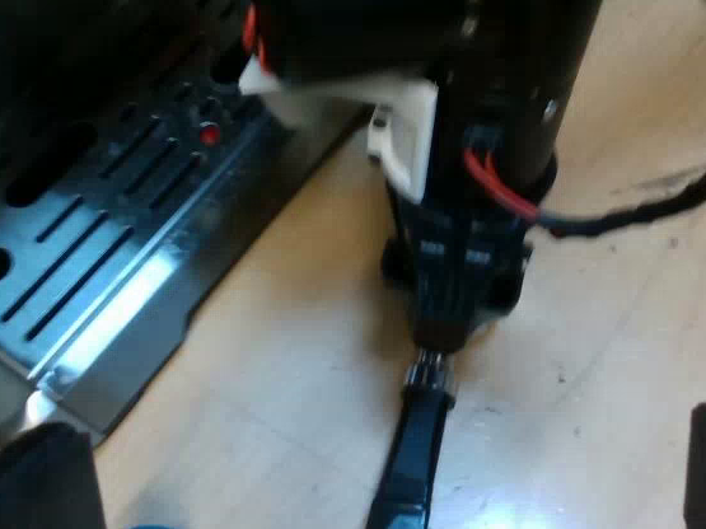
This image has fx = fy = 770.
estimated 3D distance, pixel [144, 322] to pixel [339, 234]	0.116m
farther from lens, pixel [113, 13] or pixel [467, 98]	pixel [113, 13]
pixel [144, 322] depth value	0.351m
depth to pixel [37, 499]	0.100m
